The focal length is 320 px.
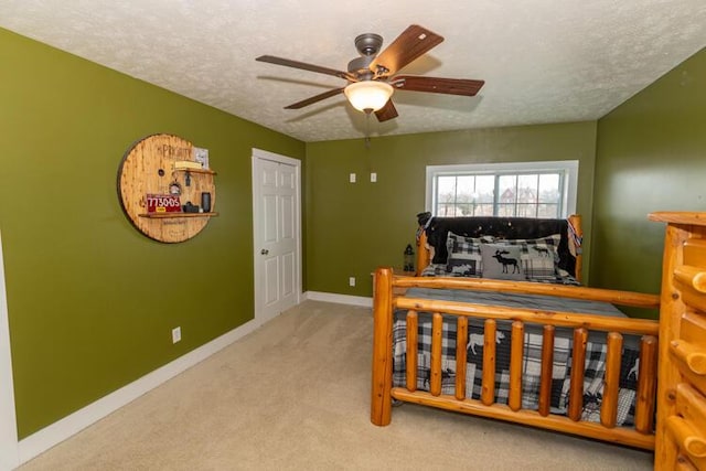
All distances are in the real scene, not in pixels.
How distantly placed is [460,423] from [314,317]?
7.36 ft

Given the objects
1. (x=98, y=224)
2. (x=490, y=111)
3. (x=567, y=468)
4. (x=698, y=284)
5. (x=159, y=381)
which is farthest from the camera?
(x=490, y=111)

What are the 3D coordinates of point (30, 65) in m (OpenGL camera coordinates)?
(-1.75, 0.92, -1.76)

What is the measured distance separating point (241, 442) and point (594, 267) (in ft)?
12.0

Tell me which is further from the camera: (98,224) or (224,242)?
(224,242)

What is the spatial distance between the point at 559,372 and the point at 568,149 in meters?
2.65

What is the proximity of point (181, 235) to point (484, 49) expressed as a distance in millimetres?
2567

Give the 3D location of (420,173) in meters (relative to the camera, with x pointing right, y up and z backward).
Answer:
(0.84, 0.77, -4.03)

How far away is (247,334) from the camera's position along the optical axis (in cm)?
349

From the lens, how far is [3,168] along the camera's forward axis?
1.68m

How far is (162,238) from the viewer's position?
2520 millimetres

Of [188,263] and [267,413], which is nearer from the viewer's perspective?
[267,413]

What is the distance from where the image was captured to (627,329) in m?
1.60

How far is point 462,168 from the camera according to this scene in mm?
3844

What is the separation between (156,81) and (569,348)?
10.5 feet

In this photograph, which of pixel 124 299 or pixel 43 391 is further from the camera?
pixel 124 299

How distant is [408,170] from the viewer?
4082 millimetres

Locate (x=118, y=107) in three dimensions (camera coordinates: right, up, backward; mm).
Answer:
(-1601, 874, -2215)

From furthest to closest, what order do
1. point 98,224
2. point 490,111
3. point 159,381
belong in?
1. point 490,111
2. point 159,381
3. point 98,224

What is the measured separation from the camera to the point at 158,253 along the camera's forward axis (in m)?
2.53

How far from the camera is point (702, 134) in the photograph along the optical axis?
6.36ft

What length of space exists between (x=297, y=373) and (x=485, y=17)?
2.69m

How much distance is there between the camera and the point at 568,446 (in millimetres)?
1857
